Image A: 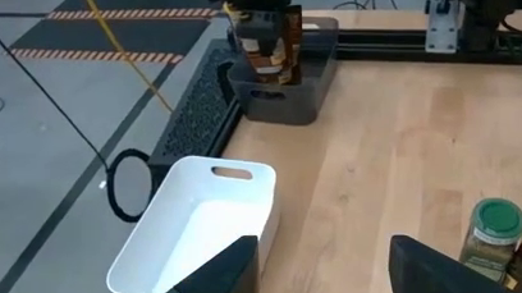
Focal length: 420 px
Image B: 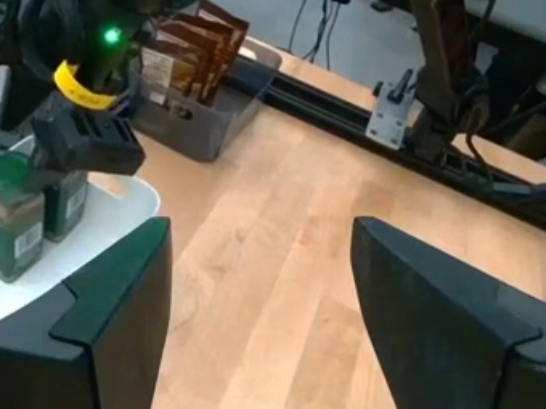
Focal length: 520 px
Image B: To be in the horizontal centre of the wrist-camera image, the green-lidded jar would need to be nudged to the right.
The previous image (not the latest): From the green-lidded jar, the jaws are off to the left as seen in the photo.
